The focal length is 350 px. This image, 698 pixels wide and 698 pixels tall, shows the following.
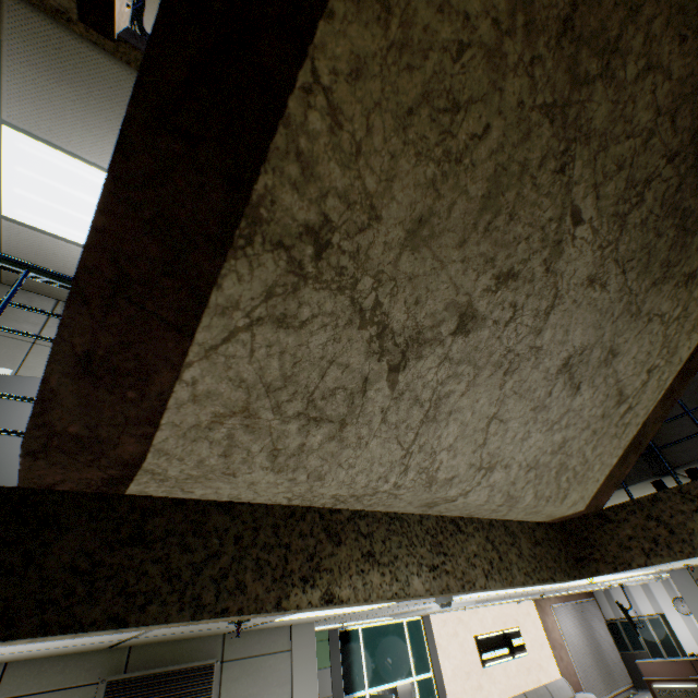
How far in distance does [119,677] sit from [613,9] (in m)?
4.80

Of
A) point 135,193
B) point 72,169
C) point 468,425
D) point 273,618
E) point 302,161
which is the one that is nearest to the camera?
point 135,193

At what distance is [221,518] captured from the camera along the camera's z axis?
108 centimetres

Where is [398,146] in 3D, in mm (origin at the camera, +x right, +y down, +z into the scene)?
(114, -463, 799)

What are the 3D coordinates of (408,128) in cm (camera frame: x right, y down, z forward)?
(14, -50, 79)

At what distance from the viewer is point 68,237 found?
3760 mm

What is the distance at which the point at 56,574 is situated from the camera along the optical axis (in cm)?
80

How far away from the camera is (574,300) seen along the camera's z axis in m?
1.26

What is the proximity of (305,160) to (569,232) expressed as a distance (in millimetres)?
895

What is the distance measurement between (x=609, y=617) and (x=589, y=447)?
67.3 feet

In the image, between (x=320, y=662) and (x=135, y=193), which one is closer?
(x=135, y=193)

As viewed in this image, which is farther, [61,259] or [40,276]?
[61,259]

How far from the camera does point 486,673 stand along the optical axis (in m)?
10.5

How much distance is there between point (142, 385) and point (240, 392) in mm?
211

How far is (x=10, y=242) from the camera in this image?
147 inches

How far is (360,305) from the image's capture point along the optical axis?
91 cm

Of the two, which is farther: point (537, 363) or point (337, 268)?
point (537, 363)

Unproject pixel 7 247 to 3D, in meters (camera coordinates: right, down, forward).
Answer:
(-3.68, -1.10, 3.76)

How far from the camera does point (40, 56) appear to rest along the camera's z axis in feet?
8.70

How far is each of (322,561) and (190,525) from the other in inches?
18.0

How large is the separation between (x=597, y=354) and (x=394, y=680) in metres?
11.3

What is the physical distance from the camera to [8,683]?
2543 mm

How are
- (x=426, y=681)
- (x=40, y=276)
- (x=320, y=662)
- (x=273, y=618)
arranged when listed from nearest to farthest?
(x=40, y=276) < (x=273, y=618) < (x=320, y=662) < (x=426, y=681)
